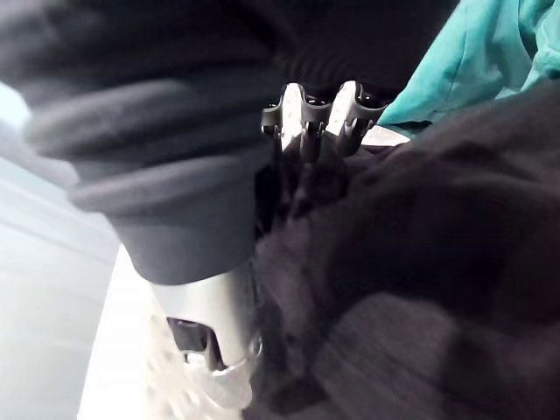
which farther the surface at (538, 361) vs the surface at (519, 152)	The surface at (519, 152)
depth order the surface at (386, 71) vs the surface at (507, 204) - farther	The surface at (507, 204)
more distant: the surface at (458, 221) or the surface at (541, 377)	The surface at (458, 221)
